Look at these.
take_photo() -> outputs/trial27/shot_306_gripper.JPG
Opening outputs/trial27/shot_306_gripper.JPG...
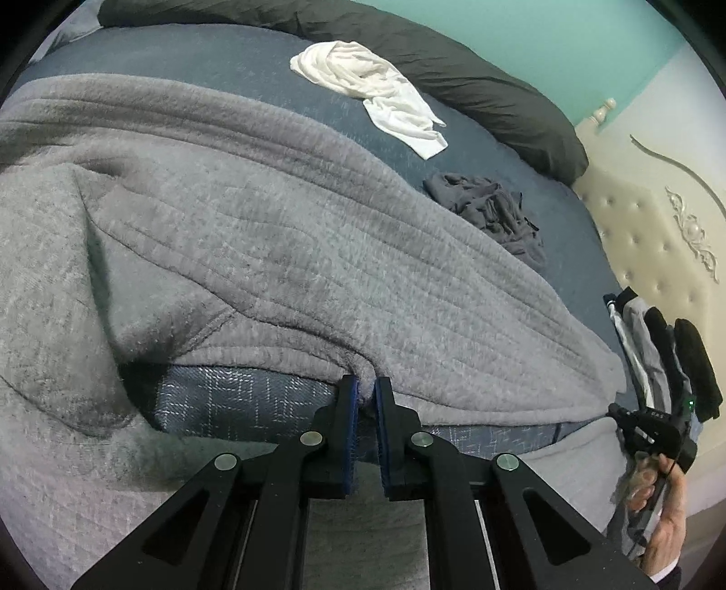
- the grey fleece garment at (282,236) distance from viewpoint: 13.2 cm
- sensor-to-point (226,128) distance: 14.5 cm
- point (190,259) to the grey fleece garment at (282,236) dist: 4.7 cm
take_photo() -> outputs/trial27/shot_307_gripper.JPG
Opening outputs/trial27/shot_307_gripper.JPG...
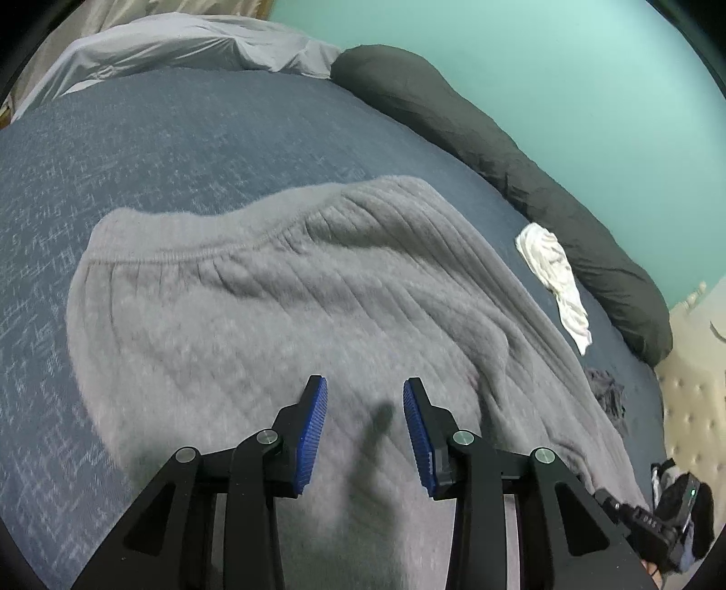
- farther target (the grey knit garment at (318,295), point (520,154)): point (520,154)
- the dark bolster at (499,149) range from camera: 71.1 cm
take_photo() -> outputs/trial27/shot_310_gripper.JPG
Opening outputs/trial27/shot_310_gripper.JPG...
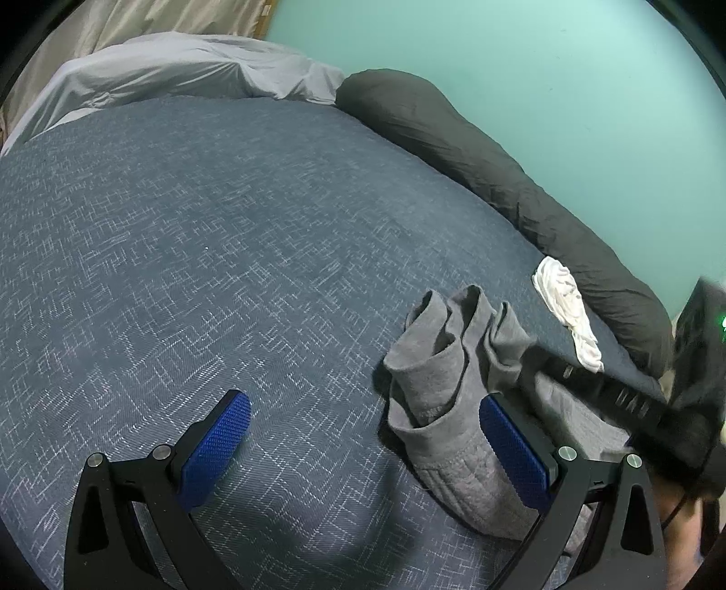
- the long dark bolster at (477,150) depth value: 72.2 cm
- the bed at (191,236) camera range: 19.6 cm
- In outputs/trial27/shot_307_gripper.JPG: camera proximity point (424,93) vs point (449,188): point (449,188)
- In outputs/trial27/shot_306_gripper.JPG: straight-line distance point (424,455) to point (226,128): 21.2 cm
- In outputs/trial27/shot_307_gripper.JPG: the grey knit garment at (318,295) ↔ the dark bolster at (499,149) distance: 86.6 cm
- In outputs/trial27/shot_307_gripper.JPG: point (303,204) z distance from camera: 20.8 cm
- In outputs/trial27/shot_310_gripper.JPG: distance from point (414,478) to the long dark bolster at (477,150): 88.5 cm
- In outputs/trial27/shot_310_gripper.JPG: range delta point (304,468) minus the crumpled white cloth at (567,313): -38.7 cm
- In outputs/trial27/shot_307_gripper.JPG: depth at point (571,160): 76.7 cm
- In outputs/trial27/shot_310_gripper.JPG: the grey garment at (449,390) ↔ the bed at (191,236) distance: 23.2 cm
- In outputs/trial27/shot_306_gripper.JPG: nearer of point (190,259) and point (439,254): point (190,259)
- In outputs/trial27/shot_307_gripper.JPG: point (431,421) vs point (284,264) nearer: point (431,421)
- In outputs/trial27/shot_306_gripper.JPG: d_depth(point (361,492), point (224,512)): 6.0 cm
